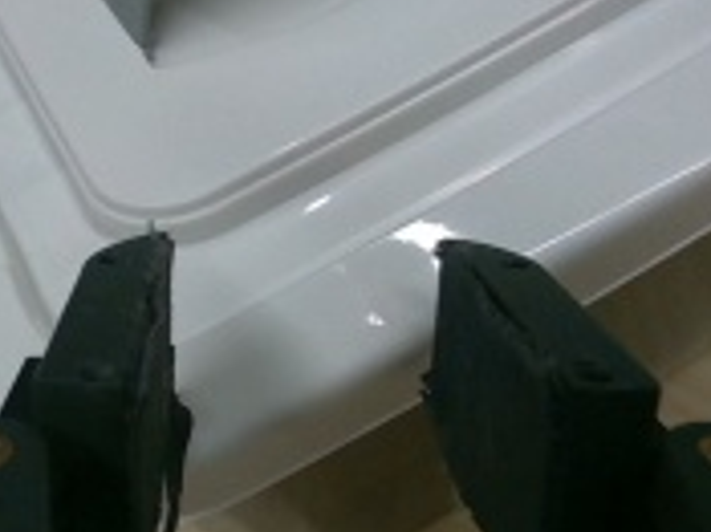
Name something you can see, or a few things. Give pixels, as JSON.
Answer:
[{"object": "box", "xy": [509, 26]}]

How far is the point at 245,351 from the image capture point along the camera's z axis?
0.13 m

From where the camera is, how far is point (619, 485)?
0.08 metres

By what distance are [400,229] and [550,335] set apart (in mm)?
56

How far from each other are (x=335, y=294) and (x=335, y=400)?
0.66 inches

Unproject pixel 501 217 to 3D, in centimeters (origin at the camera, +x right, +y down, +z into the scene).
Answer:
(2.1, -0.7, 13.3)

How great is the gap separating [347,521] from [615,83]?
0.13m

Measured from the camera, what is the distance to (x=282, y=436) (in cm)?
12.1

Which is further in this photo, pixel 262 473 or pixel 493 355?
pixel 262 473

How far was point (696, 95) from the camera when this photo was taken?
5.55 inches

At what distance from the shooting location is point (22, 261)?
160 millimetres

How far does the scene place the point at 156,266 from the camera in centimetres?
9.4

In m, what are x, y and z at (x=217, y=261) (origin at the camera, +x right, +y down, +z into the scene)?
(-0.023, -0.001, 0.144)

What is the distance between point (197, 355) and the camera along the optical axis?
12.7 centimetres

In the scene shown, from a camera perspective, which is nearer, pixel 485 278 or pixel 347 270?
pixel 485 278

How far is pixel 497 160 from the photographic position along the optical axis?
142mm
